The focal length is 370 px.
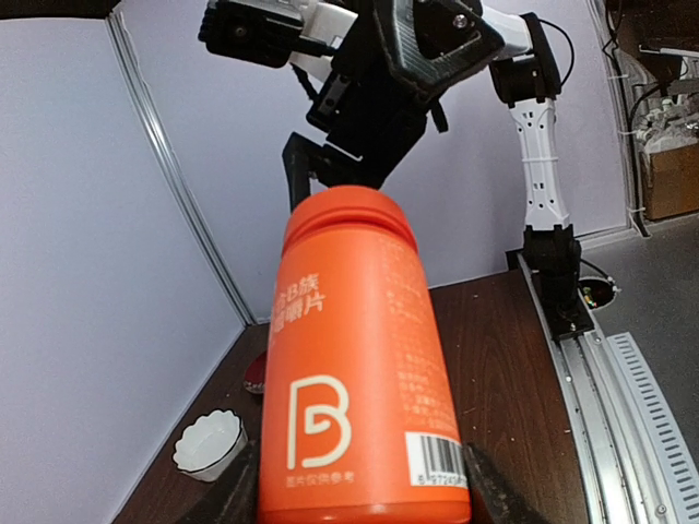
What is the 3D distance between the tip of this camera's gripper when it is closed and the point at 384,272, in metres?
0.05

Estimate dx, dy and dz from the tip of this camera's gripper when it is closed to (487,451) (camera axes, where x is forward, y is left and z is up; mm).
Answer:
(297, -153, -161)

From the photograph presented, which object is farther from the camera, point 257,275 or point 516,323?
point 257,275

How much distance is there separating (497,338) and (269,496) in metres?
0.56

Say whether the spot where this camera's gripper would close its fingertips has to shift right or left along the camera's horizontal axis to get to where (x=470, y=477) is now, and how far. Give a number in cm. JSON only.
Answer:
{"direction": "right", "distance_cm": 2.5}

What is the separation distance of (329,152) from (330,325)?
16.2 cm

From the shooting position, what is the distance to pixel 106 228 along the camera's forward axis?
0.64m

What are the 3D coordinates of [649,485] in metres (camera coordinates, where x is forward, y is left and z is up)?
(0.251, -0.296, -0.216)

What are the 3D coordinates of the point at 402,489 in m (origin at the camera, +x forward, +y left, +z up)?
(0.061, -0.008, -0.040)

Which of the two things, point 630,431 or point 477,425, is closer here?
point 630,431

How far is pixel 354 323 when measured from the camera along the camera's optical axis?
8.7 centimetres

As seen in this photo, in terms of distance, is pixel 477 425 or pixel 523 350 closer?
pixel 477 425

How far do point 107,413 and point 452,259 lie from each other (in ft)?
2.57

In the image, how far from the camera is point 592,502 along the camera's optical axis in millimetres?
272

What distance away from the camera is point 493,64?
44.6cm

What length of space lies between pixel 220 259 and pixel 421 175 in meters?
0.57

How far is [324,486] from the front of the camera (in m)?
0.06

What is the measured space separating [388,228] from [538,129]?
45.1 cm

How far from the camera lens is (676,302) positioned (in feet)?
1.42

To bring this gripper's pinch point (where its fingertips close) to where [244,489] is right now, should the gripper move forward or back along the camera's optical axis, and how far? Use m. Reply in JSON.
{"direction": "back", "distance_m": 0.023}

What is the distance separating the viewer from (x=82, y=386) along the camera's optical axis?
1.667ft

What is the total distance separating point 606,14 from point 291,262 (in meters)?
0.77

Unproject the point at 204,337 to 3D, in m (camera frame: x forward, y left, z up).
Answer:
(0.839, 0.380, -0.158)

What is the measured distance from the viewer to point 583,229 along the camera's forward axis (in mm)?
705

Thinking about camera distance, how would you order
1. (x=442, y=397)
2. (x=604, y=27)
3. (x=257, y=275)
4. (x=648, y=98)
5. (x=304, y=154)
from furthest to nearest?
(x=257, y=275) → (x=648, y=98) → (x=604, y=27) → (x=304, y=154) → (x=442, y=397)

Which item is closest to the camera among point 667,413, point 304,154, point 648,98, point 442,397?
point 442,397

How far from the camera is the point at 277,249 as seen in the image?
899mm
